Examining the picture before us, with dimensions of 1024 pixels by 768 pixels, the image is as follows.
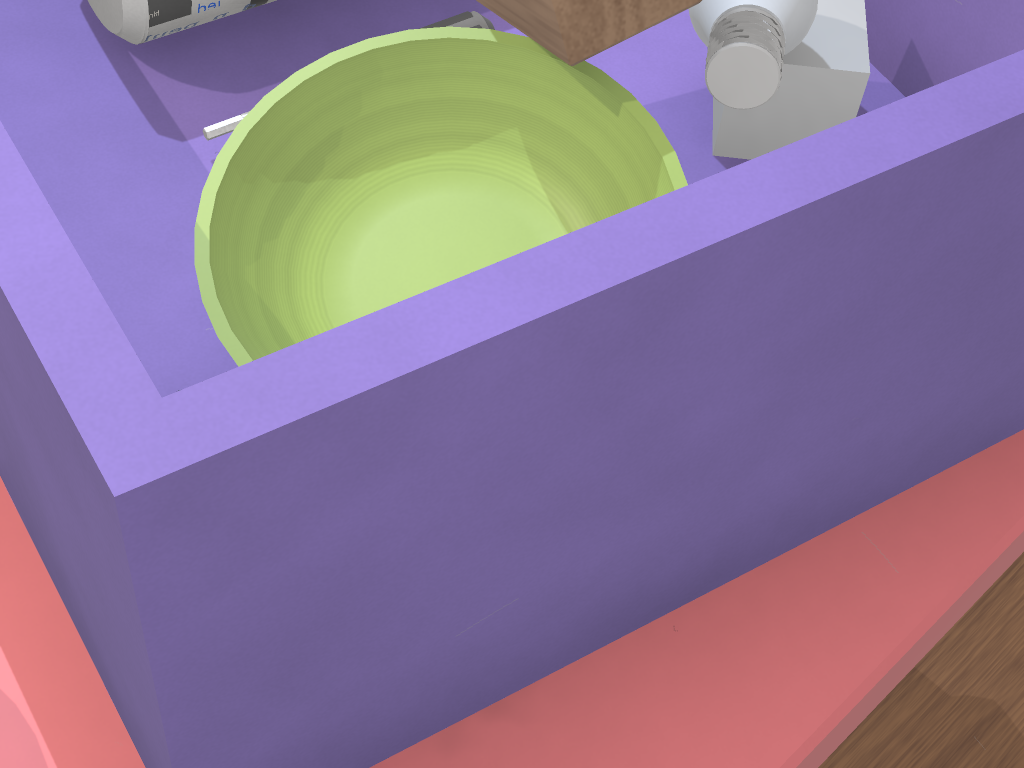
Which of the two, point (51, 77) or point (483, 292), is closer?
point (483, 292)

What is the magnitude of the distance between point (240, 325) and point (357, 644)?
83mm

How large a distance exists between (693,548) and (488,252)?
8.0 centimetres

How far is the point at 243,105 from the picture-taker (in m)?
0.416

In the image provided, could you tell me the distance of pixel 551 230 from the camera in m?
0.357

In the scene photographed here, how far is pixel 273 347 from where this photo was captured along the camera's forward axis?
1.093 ft

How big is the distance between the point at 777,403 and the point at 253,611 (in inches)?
4.02

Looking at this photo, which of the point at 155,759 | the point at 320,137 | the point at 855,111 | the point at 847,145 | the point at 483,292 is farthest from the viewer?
the point at 855,111

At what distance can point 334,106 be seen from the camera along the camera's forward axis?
0.357 m

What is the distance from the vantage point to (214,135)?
1.311 feet

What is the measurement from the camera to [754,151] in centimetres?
41.5

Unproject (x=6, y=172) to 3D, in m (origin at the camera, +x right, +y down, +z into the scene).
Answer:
(-0.073, -0.030, 0.238)

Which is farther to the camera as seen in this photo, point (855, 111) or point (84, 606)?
point (855, 111)

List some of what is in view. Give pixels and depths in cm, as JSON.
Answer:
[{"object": "bulb", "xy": [749, 45], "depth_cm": 35.1}]

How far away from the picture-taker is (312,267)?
0.353 metres

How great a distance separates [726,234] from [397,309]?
0.165ft

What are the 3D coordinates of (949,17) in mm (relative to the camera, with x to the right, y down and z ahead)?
(109, -91, 410)

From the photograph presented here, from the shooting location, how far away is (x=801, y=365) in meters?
0.286
